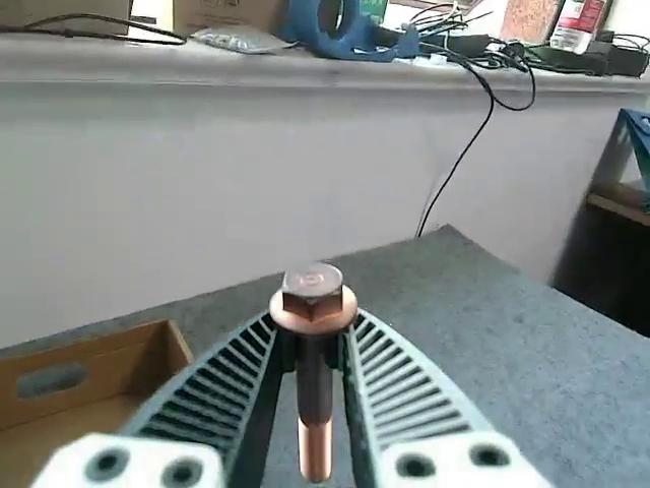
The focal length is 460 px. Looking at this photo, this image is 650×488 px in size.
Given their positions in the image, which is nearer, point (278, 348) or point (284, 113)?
point (278, 348)

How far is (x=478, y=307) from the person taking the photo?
1.988 feet

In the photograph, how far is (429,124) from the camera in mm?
660

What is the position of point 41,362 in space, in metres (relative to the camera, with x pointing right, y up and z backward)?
(-0.193, -0.087, -0.323)

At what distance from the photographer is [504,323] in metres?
0.580

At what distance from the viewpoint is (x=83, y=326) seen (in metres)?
0.437

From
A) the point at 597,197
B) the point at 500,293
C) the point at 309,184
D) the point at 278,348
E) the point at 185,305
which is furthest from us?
the point at 597,197

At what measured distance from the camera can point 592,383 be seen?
503mm

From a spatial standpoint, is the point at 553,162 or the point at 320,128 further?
the point at 553,162

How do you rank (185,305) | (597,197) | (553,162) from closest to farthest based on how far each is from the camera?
1. (185,305)
2. (553,162)
3. (597,197)

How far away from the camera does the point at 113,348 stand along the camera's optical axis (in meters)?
0.361

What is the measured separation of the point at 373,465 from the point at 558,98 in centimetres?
96.1

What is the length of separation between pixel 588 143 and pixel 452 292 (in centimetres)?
67.3

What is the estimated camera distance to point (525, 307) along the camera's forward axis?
625 millimetres

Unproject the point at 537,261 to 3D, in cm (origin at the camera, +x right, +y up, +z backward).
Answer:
(54.6, -5.8, -114.6)

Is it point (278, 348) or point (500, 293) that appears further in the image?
point (500, 293)

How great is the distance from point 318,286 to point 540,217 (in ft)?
3.499

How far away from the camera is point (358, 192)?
62.3cm

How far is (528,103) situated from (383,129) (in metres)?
0.361

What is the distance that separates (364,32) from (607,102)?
790 millimetres

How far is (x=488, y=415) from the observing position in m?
0.438

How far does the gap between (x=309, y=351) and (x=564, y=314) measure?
2.012 ft

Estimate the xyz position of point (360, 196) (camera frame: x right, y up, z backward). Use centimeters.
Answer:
(5.8, 5.7, -62.9)
